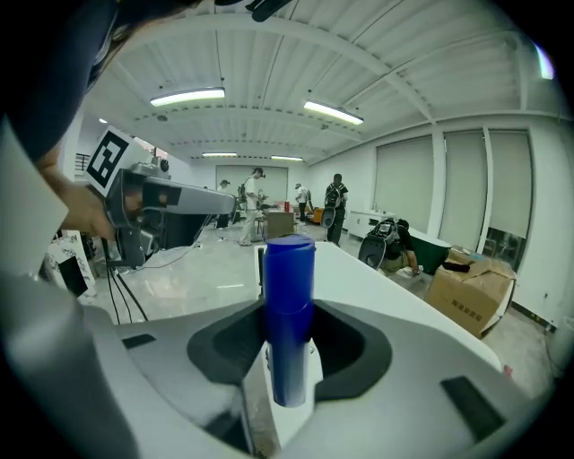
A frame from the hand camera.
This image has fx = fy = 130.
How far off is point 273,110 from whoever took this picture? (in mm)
2376
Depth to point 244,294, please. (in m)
1.444
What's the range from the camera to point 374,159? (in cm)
313.1
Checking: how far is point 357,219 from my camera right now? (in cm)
334.0
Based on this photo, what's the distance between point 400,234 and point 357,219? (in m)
2.067
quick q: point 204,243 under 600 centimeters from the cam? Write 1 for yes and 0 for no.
1
